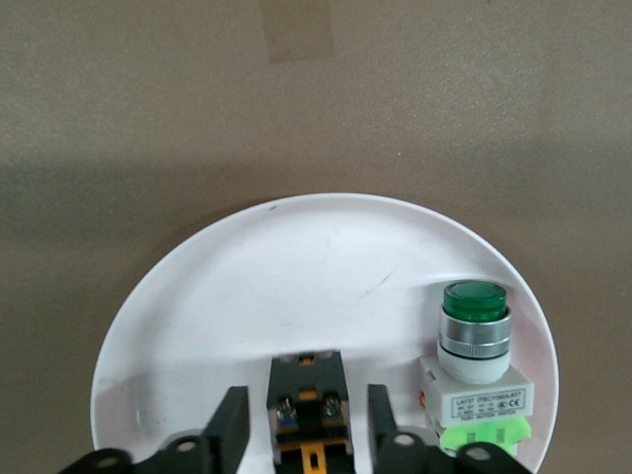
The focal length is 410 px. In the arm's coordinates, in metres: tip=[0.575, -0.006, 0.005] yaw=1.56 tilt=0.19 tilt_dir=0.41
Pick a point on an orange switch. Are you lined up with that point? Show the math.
Orange switch: pixel (310, 418)
Going straight down, the gripper lands at: (308, 408)
Gap right in the image ≈ 0.001 m
Gap up in the image ≈ 0.007 m (as if seen from straight overhead; perspective puts the point's pixel below the landing spot)
Image right, in the arm's axes = (cos(yaw), sin(yaw)) = (cos(1.56), sin(1.56)) = (0.011, 1.000)
Image up, in the arm's axes = (-sin(yaw), cos(yaw)) = (-1.000, 0.011)
Move = gap right · image right + gap up · image up = 0.001 · (0.011, 1.000) + 0.007 · (-1.000, 0.011) = (-0.007, 0.001) m
New position = tip + move = (0.575, -0.006) + (-0.007, 0.001) = (0.568, -0.005) m
Distance to move = √((-0.007)² + 0.001²) = 0.007 m
Lined up (within 0.02 m)? 0.007 < 0.02, so yes
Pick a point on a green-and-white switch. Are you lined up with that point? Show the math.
Green-and-white switch: pixel (475, 354)
Going straight down, the gripper lands at: (308, 408)
Gap right in the image ≈ 0.063 m
Gap up in the image ≈ 0.027 m
Image right, in the arm's axes = (cos(yaw), sin(yaw)) = (cos(1.56), sin(1.56)) = (0.011, 1.000)
Image up, in the arm's axes = (-sin(yaw), cos(yaw)) = (-1.000, 0.011)
Move = gap right · image right + gap up · image up = 0.063 · (0.011, 1.000) + 0.027 · (-1.000, 0.011) = (-0.026, 0.063) m
New position = tip + move = (0.575, -0.006) + (-0.026, 0.063) = (0.549, 0.057) m
Distance to move = √((-0.026)² + 0.063²) = 0.068 m
Lined up (within 0.02 m)? 0.068 ≥ 0.02, so no
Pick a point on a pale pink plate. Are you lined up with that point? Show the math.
Pale pink plate: pixel (310, 269)
Going straight down, the gripper lands at: (308, 408)
Gap right in the image ≈ 0.003 m
Gap up in the image ≈ 0.054 m
Image right, in the arm's axes = (cos(yaw), sin(yaw)) = (cos(1.56), sin(1.56)) = (0.011, 1.000)
Image up, in the arm's axes = (-sin(yaw), cos(yaw)) = (-1.000, 0.011)
Move = gap right · image right + gap up · image up = 0.003 · (0.011, 1.000) + 0.054 · (-1.000, 0.011) = (-0.054, 0.004) m
New position = tip + move = (0.575, -0.006) + (-0.054, 0.004) = (0.521, -0.002) m
Distance to move = √((-0.054)² + 0.004²) = 0.054 m
Lined up (within 0.02 m)? 0.054 ≥ 0.02, so no
